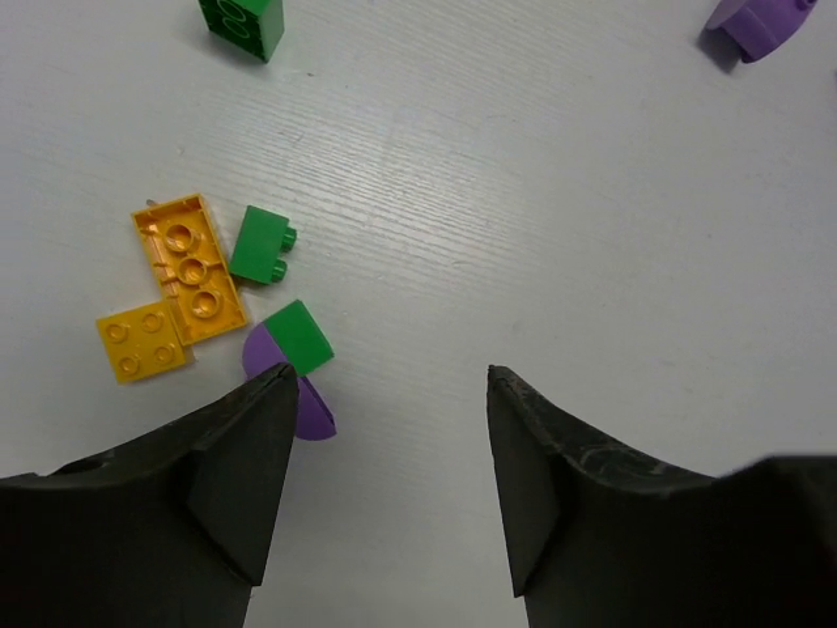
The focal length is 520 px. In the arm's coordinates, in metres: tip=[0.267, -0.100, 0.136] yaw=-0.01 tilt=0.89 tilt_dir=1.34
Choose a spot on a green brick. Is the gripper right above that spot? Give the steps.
Green brick: pixel (294, 330)
Going straight down, the gripper lands at: (339, 344)
Gap right in the picture ≈ -0.024 m
Gap up in the picture ≈ 0.009 m
Picture right, in the arm's axes = (cos(yaw), sin(yaw)) = (cos(-0.01), sin(-0.01)) = (1.000, -0.010)
Picture up, in the arm's axes = (-sin(yaw), cos(yaw)) = (0.010, 1.000)
Move = gap right * picture right + gap up * picture up = -0.024 * (1.000, -0.010) + 0.009 * (0.010, 1.000) = (-0.024, 0.009) m
Target = tip + move = (0.267, -0.100) + (-0.024, 0.009) = (0.243, -0.091) m
Distance to move = sqrt((-0.024)^2 + 0.009^2) = 0.026 m
Lined up (within 0.02 m)? 0.026 >= 0.02, so no
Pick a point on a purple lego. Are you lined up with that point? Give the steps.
Purple lego: pixel (760, 25)
Going straight down, the gripper lands at: (339, 344)
Gap right in the picture ≈ 0.223 m
Gap up in the picture ≈ 0.172 m
Picture right, in the arm's axes = (cos(yaw), sin(yaw)) = (cos(-0.01), sin(-0.01)) = (1.000, -0.010)
Picture up, in the arm's axes = (-sin(yaw), cos(yaw)) = (0.010, 1.000)
Move = gap right * picture right + gap up * picture up = 0.223 * (1.000, -0.010) + 0.172 * (0.010, 1.000) = (0.225, 0.170) m
Target = tip + move = (0.267, -0.100) + (0.225, 0.170) = (0.492, 0.070) m
Distance to move = sqrt(0.225^2 + 0.170^2) = 0.282 m
Lined up (within 0.02 m)? 0.282 >= 0.02, so no
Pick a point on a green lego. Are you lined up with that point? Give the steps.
Green lego: pixel (251, 25)
Going straight down, the gripper lands at: (339, 344)
Gap right in the picture ≈ -0.042 m
Gap up in the picture ≈ 0.145 m
Picture right, in the arm's axes = (cos(yaw), sin(yaw)) = (cos(-0.01), sin(-0.01)) = (1.000, -0.010)
Picture up, in the arm's axes = (-sin(yaw), cos(yaw)) = (0.010, 1.000)
Move = gap right * picture right + gap up * picture up = -0.042 * (1.000, -0.010) + 0.145 * (0.010, 1.000) = (-0.041, 0.145) m
Target = tip + move = (0.267, -0.100) + (-0.041, 0.145) = (0.226, 0.045) m
Distance to move = sqrt((-0.041)^2 + 0.145^2) = 0.151 m
Lined up (within 0.02 m)? 0.151 >= 0.02, so no
